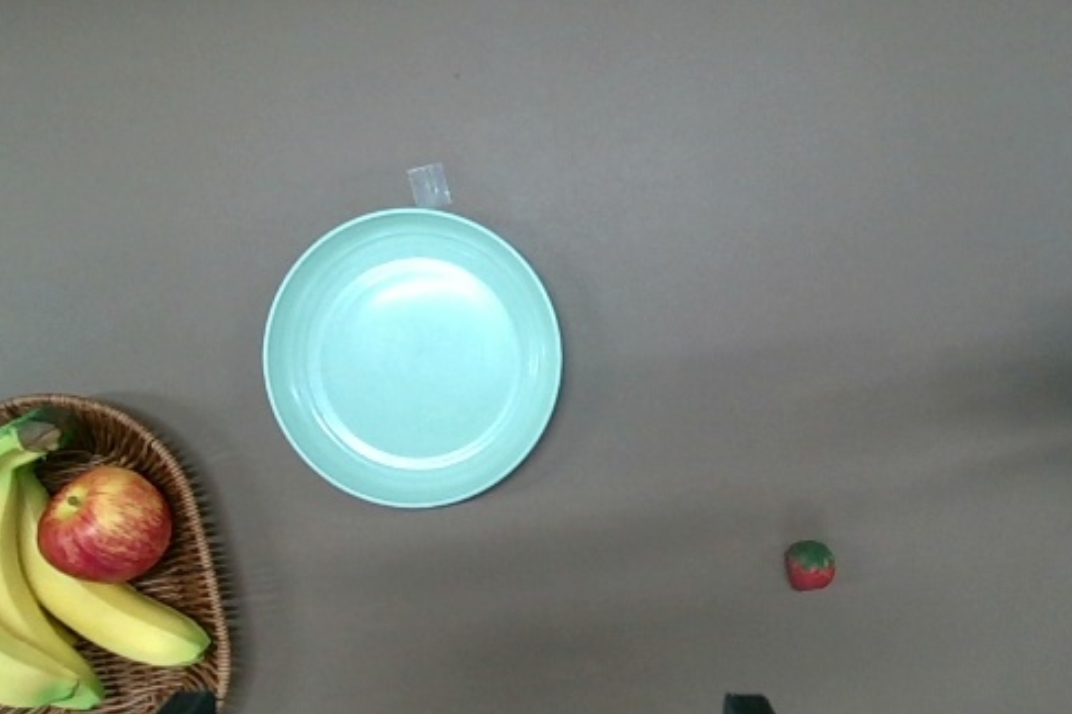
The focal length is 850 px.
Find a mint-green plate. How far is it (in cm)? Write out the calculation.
Position in the image: (411, 357)
Edge pixels: (295, 264), (530, 452)
Size in pixels = sqrt((530 - 295)^2 + (452 - 264)^2) = 301 px
True size: about 19.9 cm
Depth = focal length * true size / size in pixels = 850 * 19.9 / 301 = 56.2 cm
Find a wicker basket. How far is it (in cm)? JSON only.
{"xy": [148, 455], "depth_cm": 57.2}
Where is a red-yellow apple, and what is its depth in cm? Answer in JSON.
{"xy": [102, 523], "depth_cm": 52.7}
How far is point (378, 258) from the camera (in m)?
0.575
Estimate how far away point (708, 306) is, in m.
0.577
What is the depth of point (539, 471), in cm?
58.8
